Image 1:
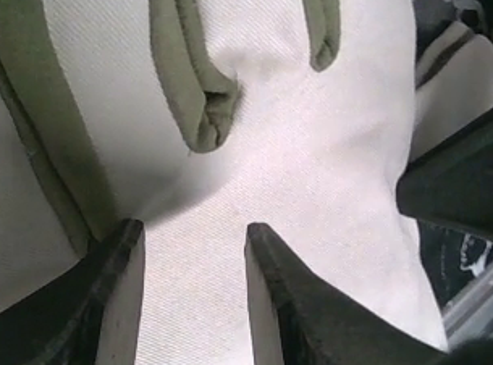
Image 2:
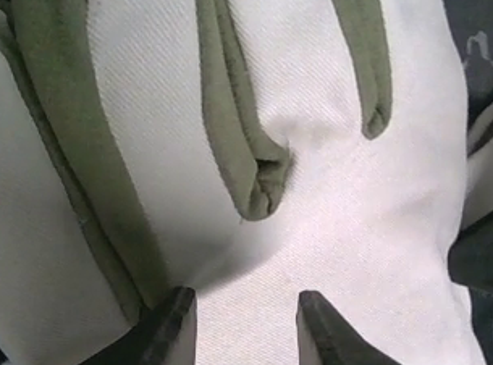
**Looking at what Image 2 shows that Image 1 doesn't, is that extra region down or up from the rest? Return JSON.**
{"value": "up"}

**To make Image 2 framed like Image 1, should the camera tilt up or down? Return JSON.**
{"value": "down"}

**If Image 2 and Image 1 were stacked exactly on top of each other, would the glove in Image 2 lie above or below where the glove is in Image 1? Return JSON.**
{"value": "below"}

